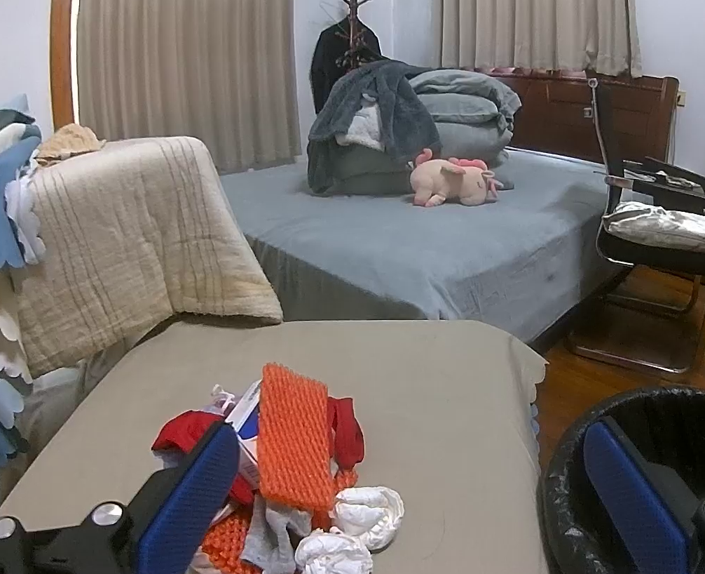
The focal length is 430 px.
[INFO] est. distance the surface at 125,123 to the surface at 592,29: 2.79 m.
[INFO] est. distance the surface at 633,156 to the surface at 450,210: 1.51 m.
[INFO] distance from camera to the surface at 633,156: 1.99 m.
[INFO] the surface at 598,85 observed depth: 1.03 m.
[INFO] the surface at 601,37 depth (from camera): 1.90 m.
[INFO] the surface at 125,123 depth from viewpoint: 2.11 m.
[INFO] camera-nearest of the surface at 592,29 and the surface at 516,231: The surface at 516,231.
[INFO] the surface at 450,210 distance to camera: 1.36 m.
